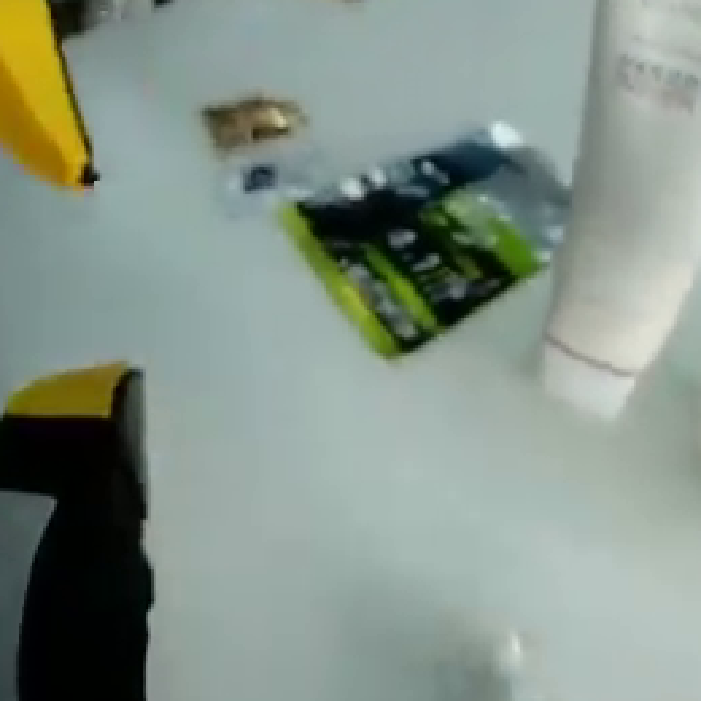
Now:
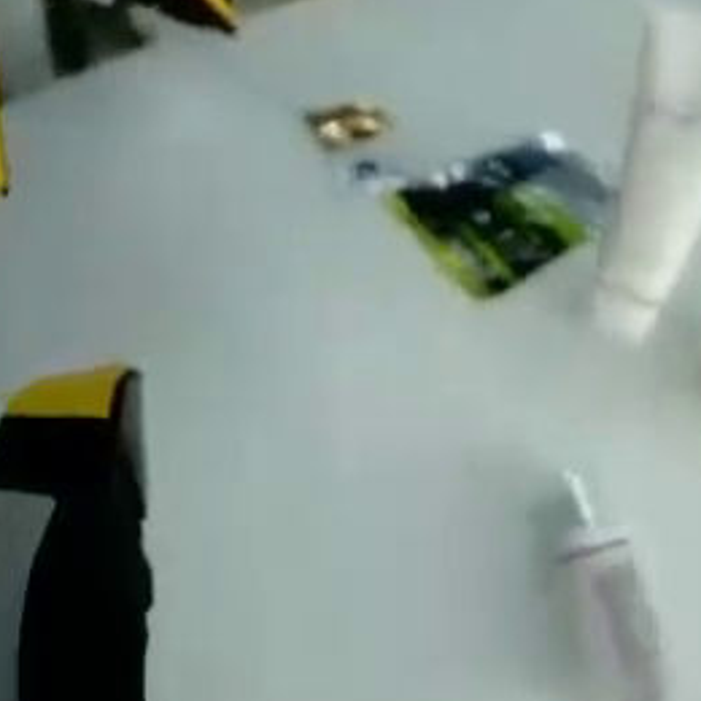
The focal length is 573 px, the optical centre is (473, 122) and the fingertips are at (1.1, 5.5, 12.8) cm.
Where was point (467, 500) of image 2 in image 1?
[361, 650]
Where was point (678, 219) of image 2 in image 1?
[669, 235]
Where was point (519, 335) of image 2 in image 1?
[442, 411]
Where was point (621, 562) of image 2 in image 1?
out of view
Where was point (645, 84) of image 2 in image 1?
[612, 27]
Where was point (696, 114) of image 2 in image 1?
[698, 70]
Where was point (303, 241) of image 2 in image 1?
[171, 270]
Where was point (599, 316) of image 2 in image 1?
[556, 385]
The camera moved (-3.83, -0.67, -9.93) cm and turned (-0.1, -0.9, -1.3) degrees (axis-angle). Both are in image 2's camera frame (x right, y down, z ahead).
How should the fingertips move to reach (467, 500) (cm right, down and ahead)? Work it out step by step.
Same point in image 1: (361, 650)
Lens distortion: too large to triangulate
Estimated depth ≈ 21.6 cm
Right of the camera ≈ -0.3 cm
Down from the camera ≈ 16.9 cm
Offset = (right, down, depth) − fingertips = (-0.3, 16.9, 21.6) − (1.1, 5.5, 12.8) = (-1.4, 11.4, 8.8) cm
Between the fingers? no
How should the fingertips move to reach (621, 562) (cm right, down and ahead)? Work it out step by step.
Same point in image 1: out of view, so can't triangulate
Estimated depth ≈ 17.0 cm
Right of the camera ≈ 5.8 cm
Down from the camera ≈ 17.2 cm
Offset = (right, down, depth) − fingertips = (5.8, 17.2, 17.0) − (1.1, 5.5, 12.8) = (4.7, 11.7, 4.2) cm
Between the fingers? no
